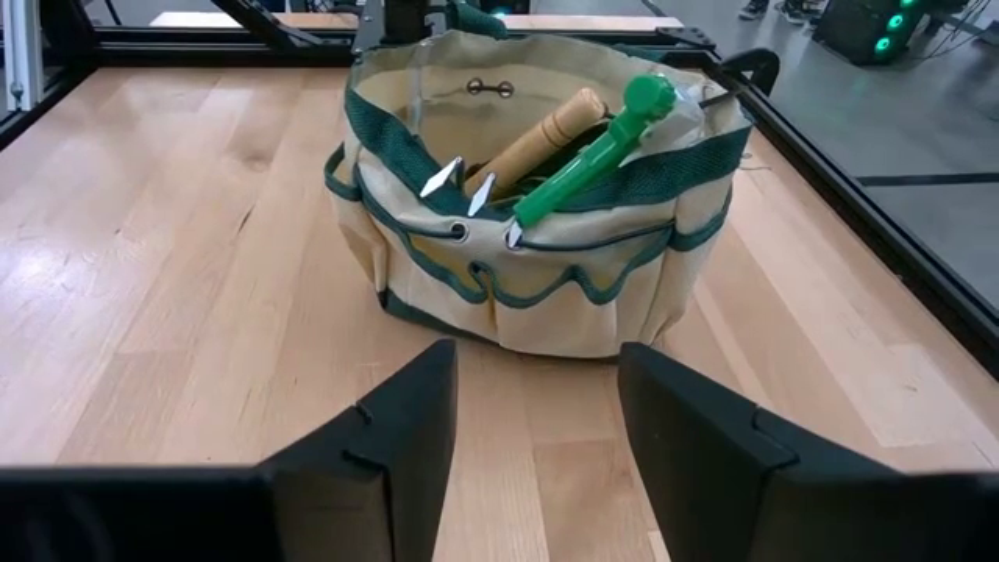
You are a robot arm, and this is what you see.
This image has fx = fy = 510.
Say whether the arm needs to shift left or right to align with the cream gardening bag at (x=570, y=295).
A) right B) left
A

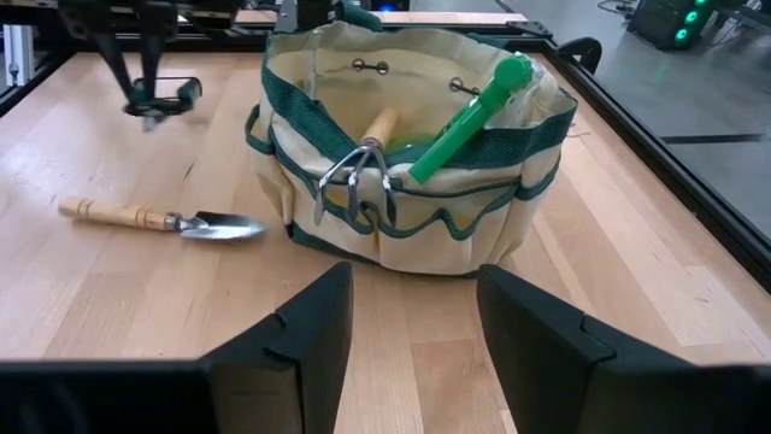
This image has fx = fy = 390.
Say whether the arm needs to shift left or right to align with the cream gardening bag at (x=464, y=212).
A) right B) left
A

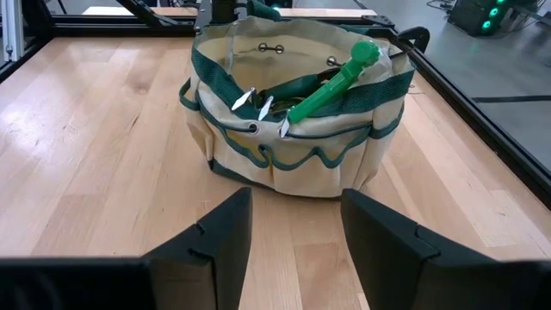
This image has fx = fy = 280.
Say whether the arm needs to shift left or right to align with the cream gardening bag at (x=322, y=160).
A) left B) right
B

